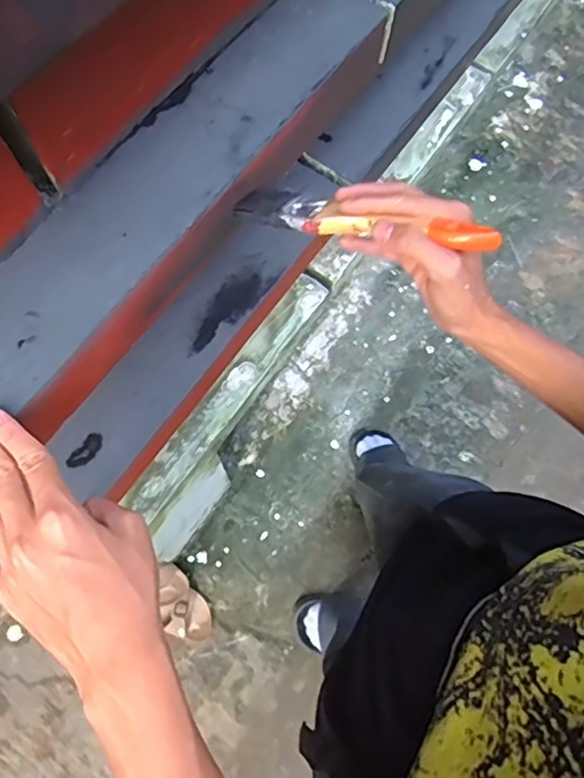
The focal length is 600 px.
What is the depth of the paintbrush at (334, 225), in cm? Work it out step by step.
Opposite edges: (237, 202), (500, 247)
Physical span across the line of sight ≈ 20.3 cm
Span in pixels = sqrt((500 - 237)^2 + (247 - 202)^2) = 267 px
Distance = focal length * physical span / span in pixels = 600 * 20.3 / 267 = 45.6 cm
